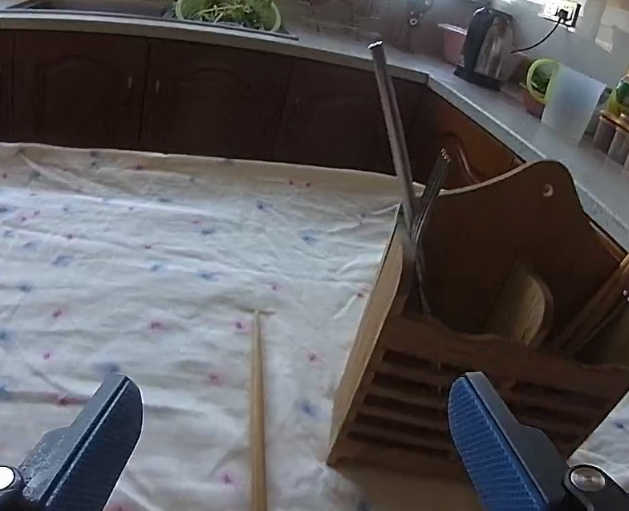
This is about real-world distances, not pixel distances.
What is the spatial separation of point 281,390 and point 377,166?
1066 millimetres

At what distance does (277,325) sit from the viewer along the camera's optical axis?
349 millimetres

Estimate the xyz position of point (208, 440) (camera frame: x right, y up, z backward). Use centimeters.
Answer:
(-5.7, -10.2, -25.4)

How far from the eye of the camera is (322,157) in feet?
4.14

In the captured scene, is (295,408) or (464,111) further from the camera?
(464,111)

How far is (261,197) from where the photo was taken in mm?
486

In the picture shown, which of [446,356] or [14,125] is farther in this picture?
[14,125]

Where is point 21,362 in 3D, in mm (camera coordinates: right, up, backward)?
(-177, -65, -258)

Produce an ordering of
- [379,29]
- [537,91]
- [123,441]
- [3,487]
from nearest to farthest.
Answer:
[3,487] < [123,441] < [537,91] < [379,29]

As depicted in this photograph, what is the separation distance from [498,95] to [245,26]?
2.290ft

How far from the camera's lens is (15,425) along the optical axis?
222 millimetres

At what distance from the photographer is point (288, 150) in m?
1.24

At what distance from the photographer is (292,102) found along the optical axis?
1.17 meters

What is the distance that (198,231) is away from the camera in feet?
1.39

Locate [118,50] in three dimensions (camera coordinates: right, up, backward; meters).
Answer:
(-0.447, 0.471, -1.009)

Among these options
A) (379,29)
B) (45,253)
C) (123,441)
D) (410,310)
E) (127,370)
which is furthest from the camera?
(379,29)

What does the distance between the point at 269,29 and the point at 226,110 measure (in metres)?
0.30

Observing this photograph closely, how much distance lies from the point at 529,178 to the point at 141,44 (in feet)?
3.38

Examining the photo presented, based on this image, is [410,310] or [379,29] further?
[379,29]

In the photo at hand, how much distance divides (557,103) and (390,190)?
0.67 metres

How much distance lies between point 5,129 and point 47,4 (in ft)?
1.65

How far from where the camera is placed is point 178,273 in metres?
0.37

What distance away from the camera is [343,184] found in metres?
0.53
